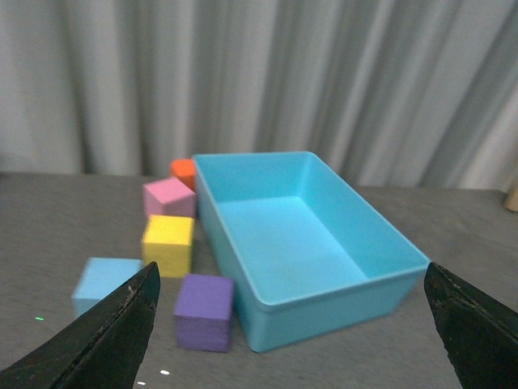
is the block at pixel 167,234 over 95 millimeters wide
No.
